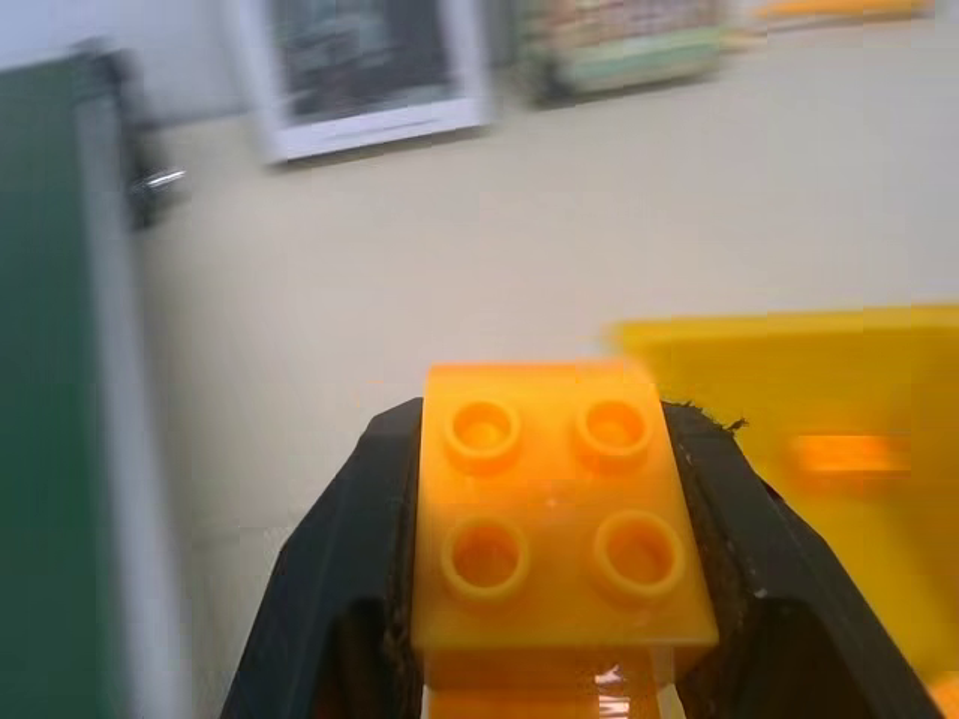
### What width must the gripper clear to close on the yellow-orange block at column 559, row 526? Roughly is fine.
That'd be about 3 centimetres.

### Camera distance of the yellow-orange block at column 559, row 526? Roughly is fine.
About 7 centimetres from the camera.

